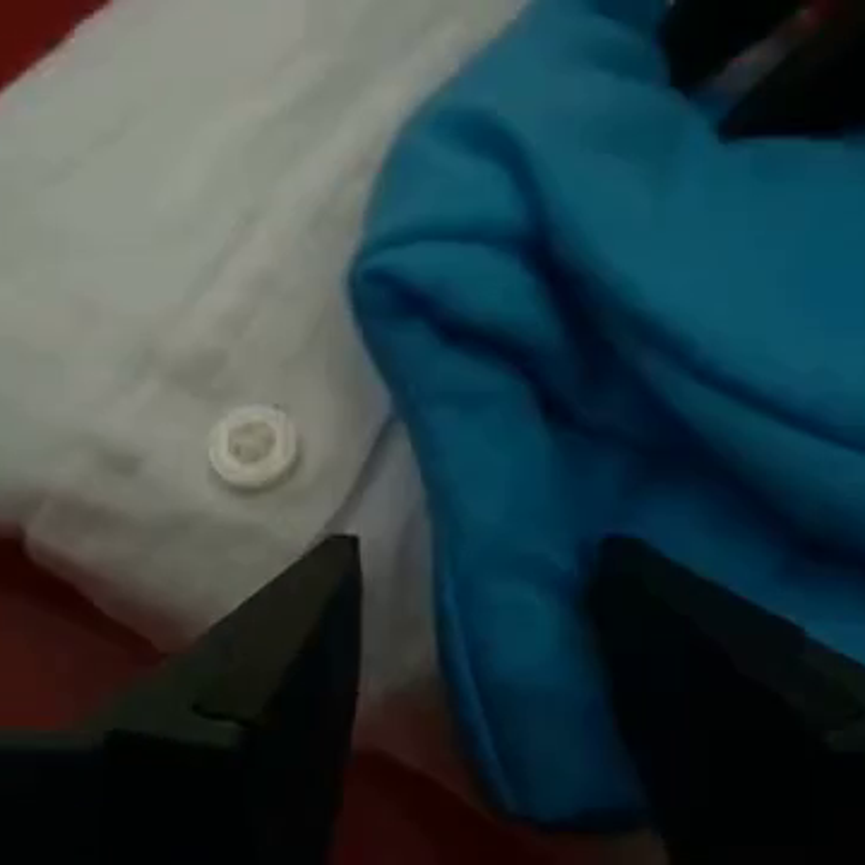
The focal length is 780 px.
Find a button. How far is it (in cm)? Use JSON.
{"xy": [253, 445], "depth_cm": 11.7}
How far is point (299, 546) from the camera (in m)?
0.115
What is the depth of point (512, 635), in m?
0.101
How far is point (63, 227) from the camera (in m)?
0.130
